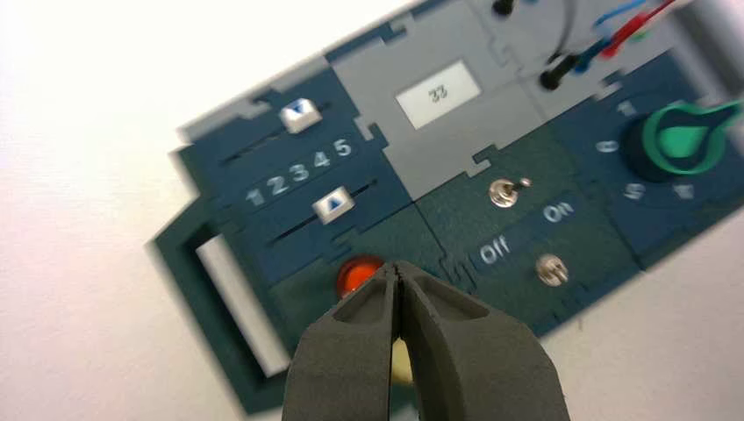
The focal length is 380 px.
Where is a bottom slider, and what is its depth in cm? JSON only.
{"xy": [334, 203], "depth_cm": 22.1}
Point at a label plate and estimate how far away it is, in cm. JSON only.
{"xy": [437, 93], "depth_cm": 23.7}
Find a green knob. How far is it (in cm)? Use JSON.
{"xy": [681, 141], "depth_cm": 21.6}
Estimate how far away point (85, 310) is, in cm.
29.8
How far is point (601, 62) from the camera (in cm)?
24.2
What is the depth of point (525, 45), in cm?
24.2
